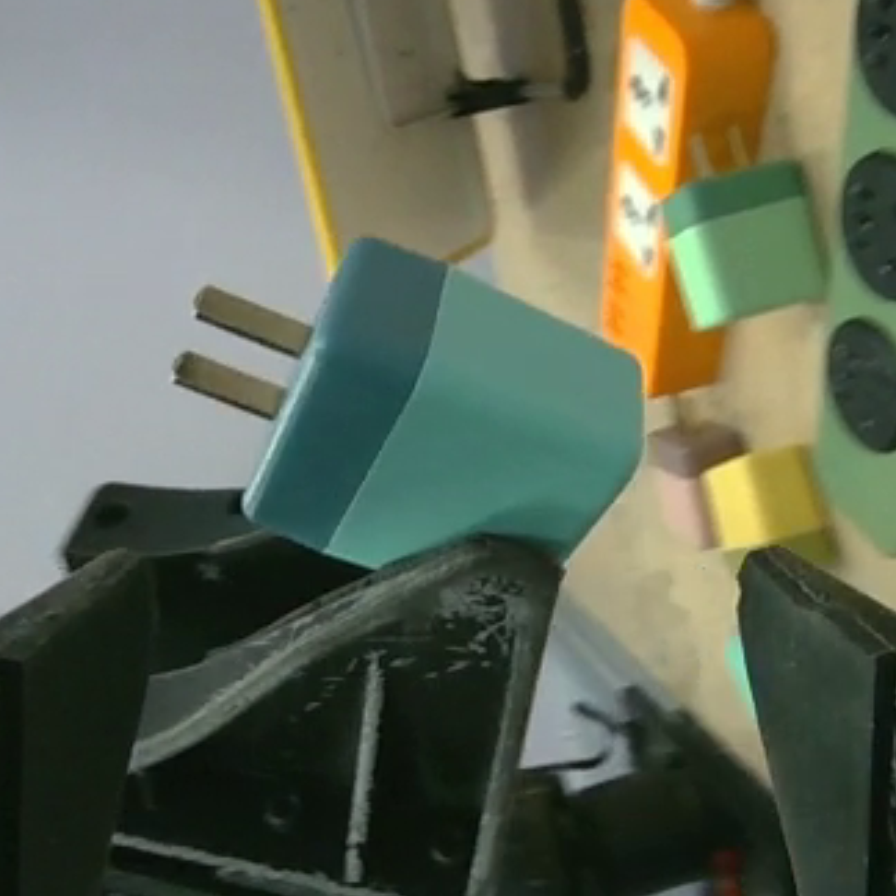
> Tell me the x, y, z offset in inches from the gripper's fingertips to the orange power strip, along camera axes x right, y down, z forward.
(3.0, -5.4, 7.4)
